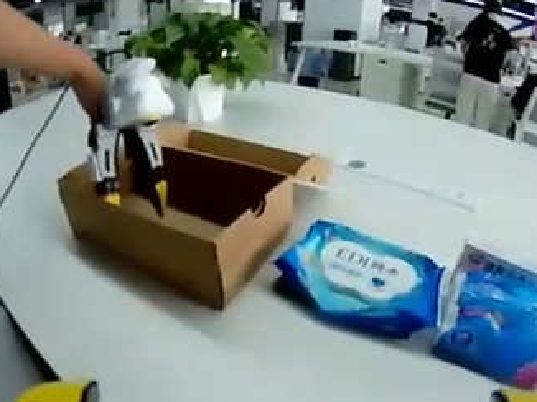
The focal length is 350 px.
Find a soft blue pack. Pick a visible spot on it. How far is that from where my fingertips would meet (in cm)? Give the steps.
Where the fingertips would meet: pixel (323, 369), depth ~ 12.8 cm
Soft blue pack: pixel (358, 280), depth ~ 35.5 cm
Ahead = object depth - fingertip depth = 35.5 - 12.8 = 22.7 cm
Right of the fingertips ~ 5.5 cm
Down from the fingertips ~ 0.0 cm
Straight-line distance = sqrt(ahead**2 + right**2 + down**2) = sqrt(22.7**2 + 5.5**2 + 0.0**2) = 23.4 cm
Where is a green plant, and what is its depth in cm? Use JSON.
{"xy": [219, 46], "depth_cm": 73.5}
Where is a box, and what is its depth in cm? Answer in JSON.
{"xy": [238, 186], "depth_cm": 45.2}
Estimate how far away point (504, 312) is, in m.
0.29
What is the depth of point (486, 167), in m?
0.73
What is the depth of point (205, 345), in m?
0.31
